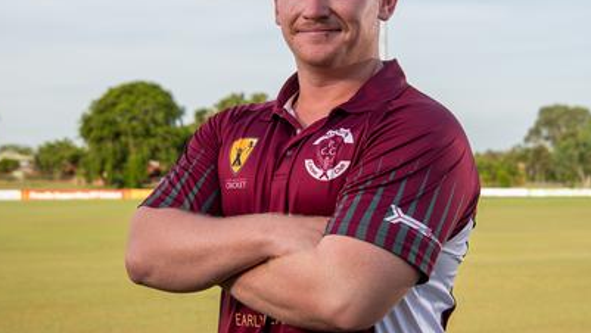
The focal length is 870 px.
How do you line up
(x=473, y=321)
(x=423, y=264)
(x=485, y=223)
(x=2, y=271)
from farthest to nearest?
(x=485, y=223)
(x=2, y=271)
(x=473, y=321)
(x=423, y=264)

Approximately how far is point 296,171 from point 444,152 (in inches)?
16.7

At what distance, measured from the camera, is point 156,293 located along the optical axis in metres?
14.3

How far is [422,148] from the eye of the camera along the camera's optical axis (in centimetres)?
238

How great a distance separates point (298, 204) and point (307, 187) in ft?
0.18

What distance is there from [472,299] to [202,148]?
11434 mm

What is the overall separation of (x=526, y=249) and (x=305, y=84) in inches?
828

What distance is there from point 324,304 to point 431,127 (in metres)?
0.57

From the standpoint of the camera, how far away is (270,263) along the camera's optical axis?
2422mm

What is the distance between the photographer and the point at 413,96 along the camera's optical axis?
2515 mm

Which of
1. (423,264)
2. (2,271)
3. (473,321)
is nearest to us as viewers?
(423,264)

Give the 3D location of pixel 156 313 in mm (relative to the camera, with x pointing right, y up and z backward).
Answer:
(-1961, -2077, -12418)

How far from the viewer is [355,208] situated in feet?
7.63

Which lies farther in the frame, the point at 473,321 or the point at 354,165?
the point at 473,321

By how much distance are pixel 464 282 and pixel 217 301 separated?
194 inches

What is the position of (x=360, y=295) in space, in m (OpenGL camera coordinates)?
(0.17, -0.33, -2.25)

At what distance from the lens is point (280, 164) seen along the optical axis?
2514mm

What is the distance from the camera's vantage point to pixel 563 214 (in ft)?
133

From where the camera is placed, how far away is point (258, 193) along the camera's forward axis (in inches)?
101

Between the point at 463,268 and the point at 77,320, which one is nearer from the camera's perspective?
the point at 77,320

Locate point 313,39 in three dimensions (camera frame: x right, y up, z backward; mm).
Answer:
(51, 364, -2482)

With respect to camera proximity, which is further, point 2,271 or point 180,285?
point 2,271

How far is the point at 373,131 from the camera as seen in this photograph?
244 cm
